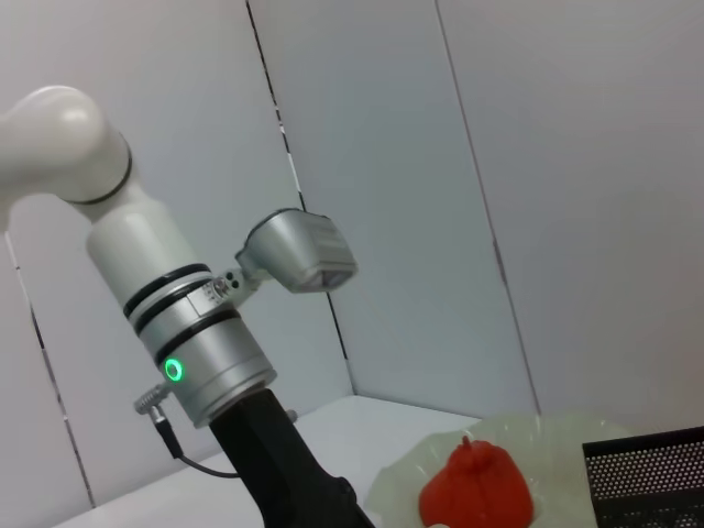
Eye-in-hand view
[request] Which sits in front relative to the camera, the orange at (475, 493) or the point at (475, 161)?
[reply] orange at (475, 493)
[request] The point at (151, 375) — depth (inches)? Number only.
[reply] 36.2
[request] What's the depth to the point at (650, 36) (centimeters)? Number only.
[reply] 49.5
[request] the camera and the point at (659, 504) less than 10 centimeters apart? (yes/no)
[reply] No.
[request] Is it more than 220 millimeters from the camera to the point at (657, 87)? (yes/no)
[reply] Yes.
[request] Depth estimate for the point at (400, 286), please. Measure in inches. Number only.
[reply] 33.8
